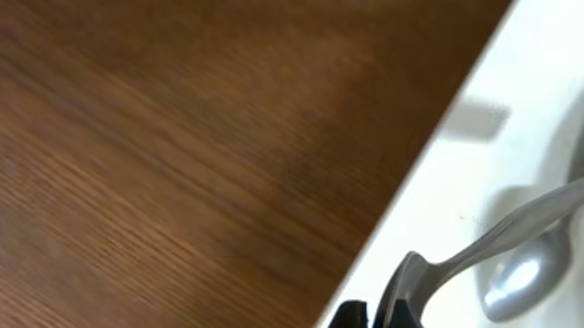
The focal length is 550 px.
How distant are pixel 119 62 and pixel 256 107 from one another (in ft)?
0.18

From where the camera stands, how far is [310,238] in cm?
21.4

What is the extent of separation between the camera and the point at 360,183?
0.22 m

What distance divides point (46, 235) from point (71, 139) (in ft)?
0.12

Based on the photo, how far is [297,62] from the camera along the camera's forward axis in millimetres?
227

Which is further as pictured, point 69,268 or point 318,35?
point 318,35

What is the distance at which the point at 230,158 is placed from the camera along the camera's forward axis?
218 millimetres

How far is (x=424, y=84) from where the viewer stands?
0.749ft

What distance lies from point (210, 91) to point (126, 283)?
7.8cm

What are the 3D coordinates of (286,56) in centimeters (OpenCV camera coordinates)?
(-0.2, -4.5, 22.8)

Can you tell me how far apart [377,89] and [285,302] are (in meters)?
0.09

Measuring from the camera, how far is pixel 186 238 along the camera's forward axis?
0.21 m

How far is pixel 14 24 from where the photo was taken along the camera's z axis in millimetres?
224

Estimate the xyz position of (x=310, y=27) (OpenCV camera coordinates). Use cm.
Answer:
(0.8, -5.8, 23.1)

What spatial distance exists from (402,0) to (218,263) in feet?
0.44

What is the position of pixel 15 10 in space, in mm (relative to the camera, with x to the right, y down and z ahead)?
(-105, -59, 225)

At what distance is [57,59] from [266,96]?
80mm

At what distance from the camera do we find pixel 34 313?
0.20m

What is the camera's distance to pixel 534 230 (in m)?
0.21
